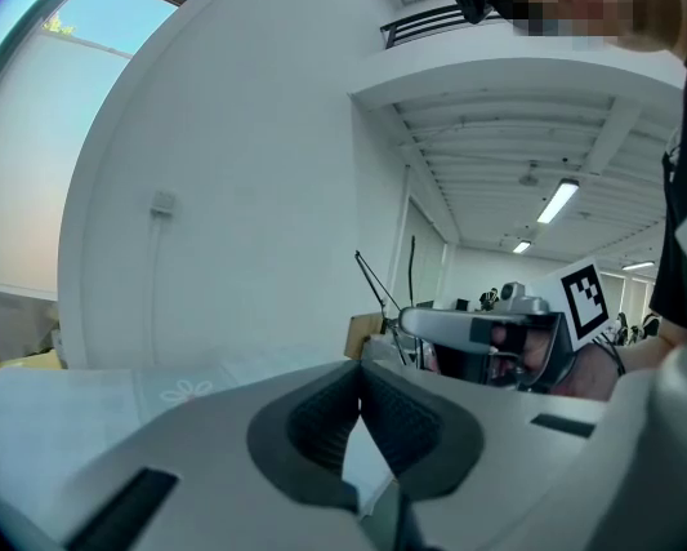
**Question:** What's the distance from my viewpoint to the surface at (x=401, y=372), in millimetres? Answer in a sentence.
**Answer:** Relative to the camera, the surface at (x=401, y=372) sits at a depth of 89mm.

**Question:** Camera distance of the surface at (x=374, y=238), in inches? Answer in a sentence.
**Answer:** The surface at (x=374, y=238) sits 66.1in from the camera.

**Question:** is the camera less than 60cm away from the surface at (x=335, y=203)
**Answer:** No.

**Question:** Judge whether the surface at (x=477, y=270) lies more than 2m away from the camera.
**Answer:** Yes.

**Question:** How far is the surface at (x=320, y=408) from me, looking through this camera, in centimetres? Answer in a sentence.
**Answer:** From where the picture was taken, the surface at (x=320, y=408) is about 7.5cm away.

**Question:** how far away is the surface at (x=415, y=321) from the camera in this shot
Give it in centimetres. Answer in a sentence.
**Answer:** The surface at (x=415, y=321) sits 16.5cm from the camera.

